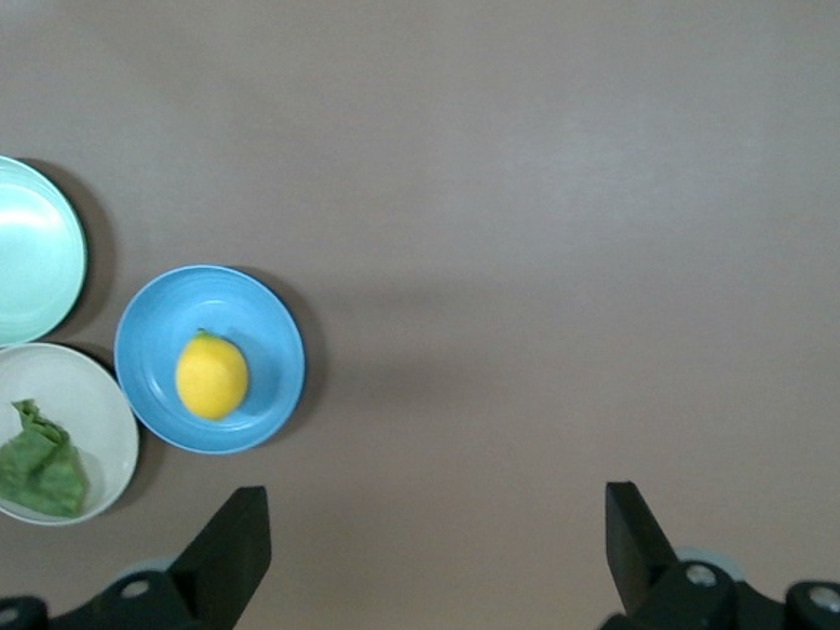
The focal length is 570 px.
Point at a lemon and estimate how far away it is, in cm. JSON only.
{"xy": [212, 376], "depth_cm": 55.0}
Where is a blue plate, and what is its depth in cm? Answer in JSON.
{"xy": [154, 324], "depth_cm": 59.7}
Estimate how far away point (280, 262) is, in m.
0.598
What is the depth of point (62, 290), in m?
0.595
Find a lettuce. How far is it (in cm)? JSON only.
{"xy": [40, 468], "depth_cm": 61.0}
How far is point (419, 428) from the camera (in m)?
0.609
